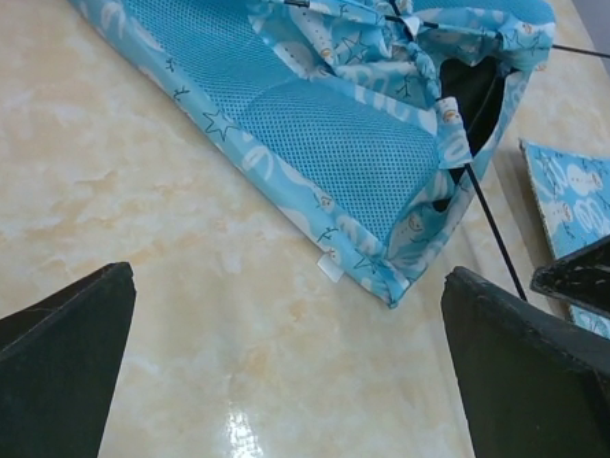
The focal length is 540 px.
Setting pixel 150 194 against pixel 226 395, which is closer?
pixel 226 395

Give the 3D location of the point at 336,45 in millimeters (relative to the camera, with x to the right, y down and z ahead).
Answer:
(27, -156, 452)

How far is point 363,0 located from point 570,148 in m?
0.29

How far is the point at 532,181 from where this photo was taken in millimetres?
494

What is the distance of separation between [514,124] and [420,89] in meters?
0.18

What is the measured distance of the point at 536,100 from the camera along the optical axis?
23.79 inches

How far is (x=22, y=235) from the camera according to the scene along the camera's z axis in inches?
12.16

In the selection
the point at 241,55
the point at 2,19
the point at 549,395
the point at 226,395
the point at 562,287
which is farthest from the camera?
the point at 241,55

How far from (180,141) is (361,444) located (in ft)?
0.79

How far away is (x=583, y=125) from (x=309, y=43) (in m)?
0.37

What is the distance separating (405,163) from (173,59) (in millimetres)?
183

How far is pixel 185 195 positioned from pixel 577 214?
37.1 cm

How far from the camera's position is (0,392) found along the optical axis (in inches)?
3.22

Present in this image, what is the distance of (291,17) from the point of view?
0.43 meters

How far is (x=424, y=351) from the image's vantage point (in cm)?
40.5

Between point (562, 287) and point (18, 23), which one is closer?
point (562, 287)

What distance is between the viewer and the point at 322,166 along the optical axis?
0.40 metres

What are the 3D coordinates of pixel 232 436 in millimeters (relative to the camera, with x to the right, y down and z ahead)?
(-43, 123, 320)

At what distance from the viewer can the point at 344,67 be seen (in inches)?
17.12

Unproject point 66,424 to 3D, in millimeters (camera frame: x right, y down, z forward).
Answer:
(-48, 39, 106)

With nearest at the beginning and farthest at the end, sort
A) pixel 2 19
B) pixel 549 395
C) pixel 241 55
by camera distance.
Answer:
pixel 549 395 < pixel 2 19 < pixel 241 55

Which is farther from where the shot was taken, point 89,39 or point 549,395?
point 89,39

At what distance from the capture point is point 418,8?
0.56 m
